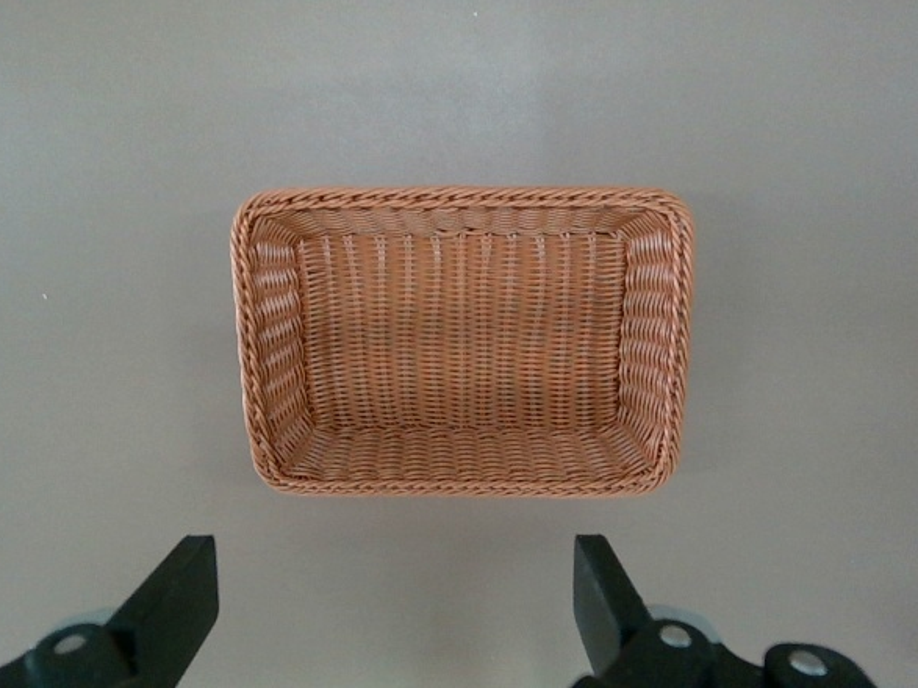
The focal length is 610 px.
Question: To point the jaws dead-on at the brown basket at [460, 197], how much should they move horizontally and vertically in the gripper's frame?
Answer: 3 centimetres right, 13 centimetres up.

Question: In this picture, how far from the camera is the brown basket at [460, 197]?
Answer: 44 centimetres.

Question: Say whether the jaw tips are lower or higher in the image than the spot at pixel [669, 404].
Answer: Lower.

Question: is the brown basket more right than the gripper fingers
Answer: Yes.

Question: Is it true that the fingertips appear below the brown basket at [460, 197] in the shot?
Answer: Yes.

